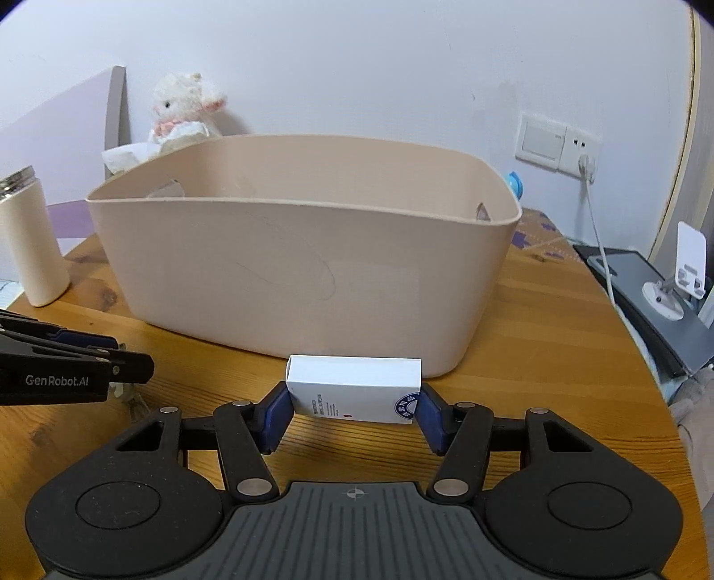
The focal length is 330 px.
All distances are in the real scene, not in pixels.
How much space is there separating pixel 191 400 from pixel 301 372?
110mm

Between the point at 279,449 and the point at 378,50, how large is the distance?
56.1 centimetres

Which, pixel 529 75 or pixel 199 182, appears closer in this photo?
pixel 199 182

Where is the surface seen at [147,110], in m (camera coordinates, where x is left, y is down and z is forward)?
(0.431, -0.424, 0.505)

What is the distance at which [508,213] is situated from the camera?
17.3 centimetres

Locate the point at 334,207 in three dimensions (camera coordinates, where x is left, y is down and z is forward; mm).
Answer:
(8, -44, 134)

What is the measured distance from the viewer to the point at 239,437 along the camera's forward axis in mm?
76

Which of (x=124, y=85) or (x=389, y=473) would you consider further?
(x=124, y=85)

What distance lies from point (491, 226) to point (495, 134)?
1.528 feet

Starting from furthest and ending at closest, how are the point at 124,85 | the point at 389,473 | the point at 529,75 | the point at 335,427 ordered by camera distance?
the point at 124,85 > the point at 529,75 > the point at 335,427 > the point at 389,473

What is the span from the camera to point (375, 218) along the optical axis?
5.31 inches

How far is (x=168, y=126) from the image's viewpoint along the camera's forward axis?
0.419m

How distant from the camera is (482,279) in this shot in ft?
0.511

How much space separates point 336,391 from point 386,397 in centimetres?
2.0

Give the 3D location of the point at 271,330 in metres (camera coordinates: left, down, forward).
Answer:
(0.049, 0.010, 0.196)

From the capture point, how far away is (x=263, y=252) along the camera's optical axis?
15.6cm

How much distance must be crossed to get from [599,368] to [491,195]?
172 mm

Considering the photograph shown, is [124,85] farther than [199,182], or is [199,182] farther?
[124,85]

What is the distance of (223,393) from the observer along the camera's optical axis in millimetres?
200

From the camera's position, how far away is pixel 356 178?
31.7 centimetres

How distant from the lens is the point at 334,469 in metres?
0.166

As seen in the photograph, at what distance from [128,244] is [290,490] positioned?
0.195 meters

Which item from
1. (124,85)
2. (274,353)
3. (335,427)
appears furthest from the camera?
(124,85)
